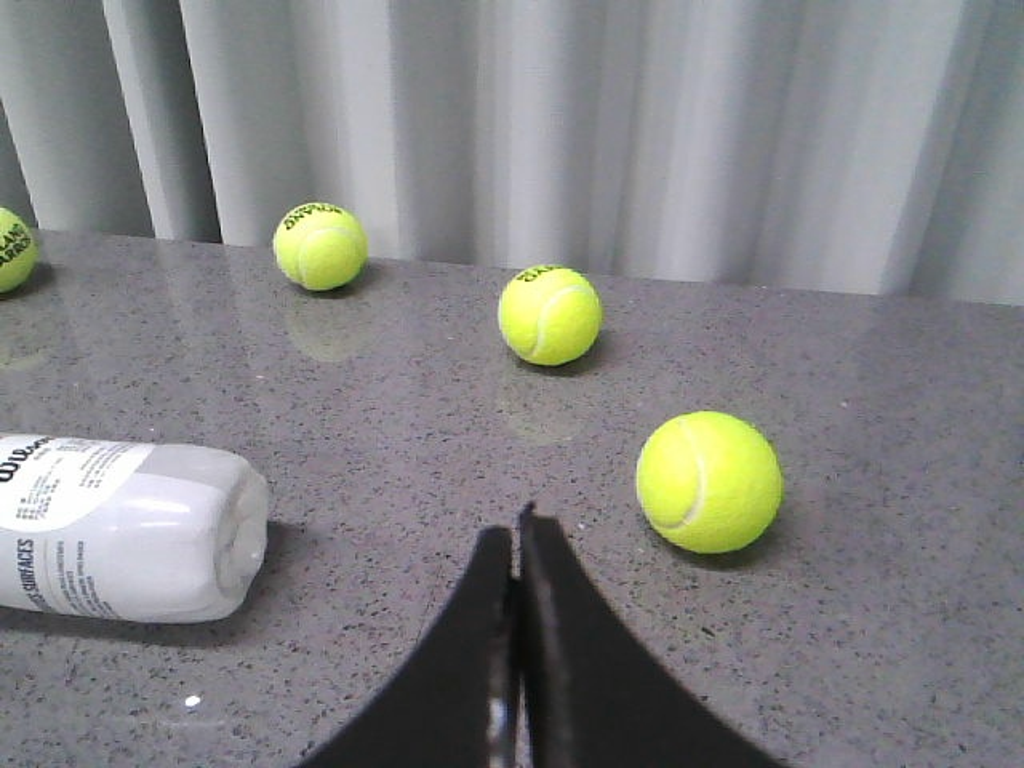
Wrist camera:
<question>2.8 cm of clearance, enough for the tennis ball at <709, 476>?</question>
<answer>no</answer>
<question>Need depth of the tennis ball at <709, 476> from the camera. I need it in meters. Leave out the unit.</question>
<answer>0.353</answer>
